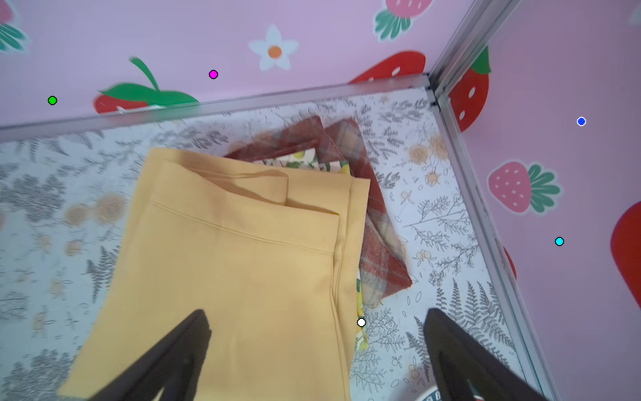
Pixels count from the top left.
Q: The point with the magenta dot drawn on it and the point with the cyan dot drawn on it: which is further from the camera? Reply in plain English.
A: Measured from the camera, the farther of the point with the magenta dot drawn on it and the point with the cyan dot drawn on it is the point with the magenta dot drawn on it.
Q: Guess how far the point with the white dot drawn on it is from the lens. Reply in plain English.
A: Measured from the camera, the point with the white dot drawn on it is 23.6 cm away.
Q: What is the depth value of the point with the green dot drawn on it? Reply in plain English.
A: The camera sees the point with the green dot drawn on it at a depth of 31.2 cm.
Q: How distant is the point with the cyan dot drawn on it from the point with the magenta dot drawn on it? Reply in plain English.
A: As the crow flies, the point with the magenta dot drawn on it to the point with the cyan dot drawn on it is 47.7 cm.
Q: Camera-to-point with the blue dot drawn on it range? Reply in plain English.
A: Seen from the camera, the point with the blue dot drawn on it lies at a depth of 22.2 cm.
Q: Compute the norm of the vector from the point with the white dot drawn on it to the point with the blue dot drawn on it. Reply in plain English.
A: The 3D distance between the point with the white dot drawn on it and the point with the blue dot drawn on it comes to 29.0 cm.
